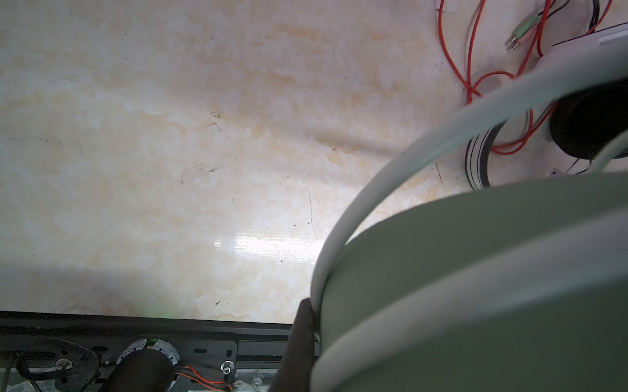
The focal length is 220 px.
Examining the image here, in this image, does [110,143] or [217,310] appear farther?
[217,310]

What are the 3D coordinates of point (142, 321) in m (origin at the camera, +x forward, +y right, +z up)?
(0.271, -0.216, -0.157)

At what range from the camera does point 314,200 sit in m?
0.28

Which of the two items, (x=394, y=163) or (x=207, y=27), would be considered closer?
(x=394, y=163)

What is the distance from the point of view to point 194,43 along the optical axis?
0.773 ft

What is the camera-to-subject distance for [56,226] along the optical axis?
0.24m

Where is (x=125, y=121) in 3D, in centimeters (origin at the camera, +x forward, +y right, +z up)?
(23.6, -20.7, 6.6)

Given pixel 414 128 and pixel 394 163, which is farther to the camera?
pixel 414 128

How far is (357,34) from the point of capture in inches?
10.27

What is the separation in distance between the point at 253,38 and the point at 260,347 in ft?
1.20

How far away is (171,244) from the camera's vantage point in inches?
10.36

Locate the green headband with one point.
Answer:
(476,271)

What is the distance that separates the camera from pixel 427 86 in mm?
285

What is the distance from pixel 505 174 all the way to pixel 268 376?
43.5cm

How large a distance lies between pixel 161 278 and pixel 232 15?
296mm

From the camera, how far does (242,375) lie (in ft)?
0.98

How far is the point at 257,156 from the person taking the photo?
0.26m

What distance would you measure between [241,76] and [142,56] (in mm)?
100
